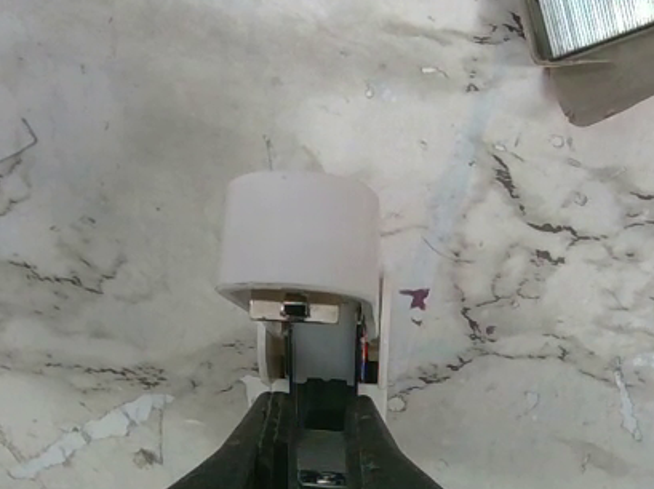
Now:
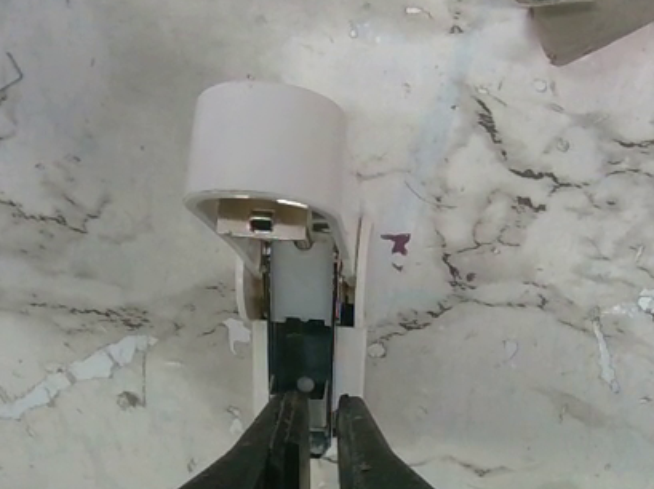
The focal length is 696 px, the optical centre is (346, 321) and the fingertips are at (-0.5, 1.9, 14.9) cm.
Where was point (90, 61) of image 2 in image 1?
[104, 125]
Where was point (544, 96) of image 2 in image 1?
[561, 151]
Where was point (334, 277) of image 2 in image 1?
[357, 338]
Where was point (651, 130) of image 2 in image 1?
out of view
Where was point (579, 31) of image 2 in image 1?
[596, 89]
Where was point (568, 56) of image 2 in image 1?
[588, 116]
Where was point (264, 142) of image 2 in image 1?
[297, 234]
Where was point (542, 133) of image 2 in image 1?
[560, 187]
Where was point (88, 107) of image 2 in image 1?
[103, 170]
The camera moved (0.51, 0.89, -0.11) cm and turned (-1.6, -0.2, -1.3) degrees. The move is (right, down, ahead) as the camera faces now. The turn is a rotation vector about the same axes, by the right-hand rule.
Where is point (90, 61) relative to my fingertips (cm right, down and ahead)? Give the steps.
In image 1: (104, 125)
Lens distortion: small
With the camera's turn undone = (104, 125) rotated by (1.6, 0.2, 1.3) degrees = (109, 99)
Shift in y = 99 - 61 = 38 px
Pixels from centre = 99 - 321 = -222 px
Depth = (focal length * move down - pixels from centre * move ahead) / shift = (696 * 0.89 - (-222) * (-0.11)) / 38 = (619.44 - 24.42) / 38 = 595.02 / 38 = 15.7 cm
Right of the camera = (x - centre x) * depth / focal length = (90 - 346) * 15.7 / 696 = -5.8 cm
Down from the camera = (y - centre y) * depth / focal length = (61 - 321) * 15.7 / 696 = -5.9 cm
Offset = (right, down, depth) - fingertips = (-5.8, -5.9, 15.7) - (-0.5, 1.9, 14.9) = (-5.3, -7.8, 0.8) cm
Would the fingertips close on that exact spot? no
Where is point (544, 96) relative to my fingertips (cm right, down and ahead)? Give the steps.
In image 1: (561, 151)
Lens distortion: small
With the camera's turn undone = (561, 151) rotated by (1.6, 0.2, 1.3) degrees = (569, 135)
Shift in y = 135 - 96 = 39 px
Pixels from centre = 135 - 321 = -186 px
Depth = (focal length * move down - pixels from centre * move ahead) / shift = (696 * 0.89 - (-186) * (-0.11)) / 39 = (619.44 - 20.46) / 39 = 598.98 / 39 = 15.4 cm
Right of the camera = (x - centre x) * depth / focal length = (544 - 346) * 15.4 / 696 = 4.4 cm
Down from the camera = (y - centre y) * depth / focal length = (96 - 321) * 15.4 / 696 = -5.0 cm
Offset = (right, down, depth) - fingertips = (4.4, -5.0, 15.4) - (-0.5, 1.9, 14.9) = (4.9, -6.9, 0.5) cm
Would the fingertips close on that exact spot? no
